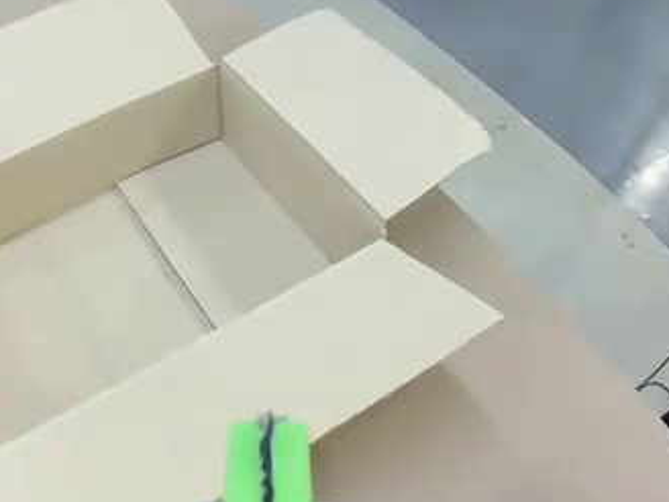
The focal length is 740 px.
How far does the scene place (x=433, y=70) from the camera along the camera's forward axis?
220.1 centimetres

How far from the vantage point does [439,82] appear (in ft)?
7.086

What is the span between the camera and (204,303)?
61.5 cm

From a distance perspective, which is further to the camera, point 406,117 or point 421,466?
point 406,117

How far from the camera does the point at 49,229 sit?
656 millimetres

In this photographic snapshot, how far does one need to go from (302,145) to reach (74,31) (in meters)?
0.248

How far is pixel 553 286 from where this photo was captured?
1735 millimetres

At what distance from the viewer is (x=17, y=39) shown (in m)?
0.614

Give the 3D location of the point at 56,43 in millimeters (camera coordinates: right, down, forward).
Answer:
(-255, -195, 624)

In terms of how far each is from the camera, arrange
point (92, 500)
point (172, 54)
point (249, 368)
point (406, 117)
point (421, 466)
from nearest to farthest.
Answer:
point (92, 500), point (249, 368), point (421, 466), point (406, 117), point (172, 54)

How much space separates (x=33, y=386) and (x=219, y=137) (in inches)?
12.62

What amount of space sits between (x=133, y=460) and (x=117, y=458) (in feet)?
0.038

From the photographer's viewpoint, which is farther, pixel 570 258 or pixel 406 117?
pixel 570 258

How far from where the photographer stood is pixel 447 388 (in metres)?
0.583

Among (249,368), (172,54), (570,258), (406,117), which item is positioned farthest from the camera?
(570,258)

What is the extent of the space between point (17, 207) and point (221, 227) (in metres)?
0.191

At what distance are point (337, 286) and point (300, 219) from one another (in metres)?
0.165

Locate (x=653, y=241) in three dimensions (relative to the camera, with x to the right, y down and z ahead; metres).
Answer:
(0.866, -0.027, 1.846)

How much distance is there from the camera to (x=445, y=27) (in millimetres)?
2341

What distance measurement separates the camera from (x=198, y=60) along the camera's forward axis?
0.660 metres

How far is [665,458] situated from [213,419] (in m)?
0.380

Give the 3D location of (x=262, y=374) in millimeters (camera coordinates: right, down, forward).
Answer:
(-45, 77, 451)

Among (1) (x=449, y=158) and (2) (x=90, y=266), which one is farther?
(2) (x=90, y=266)
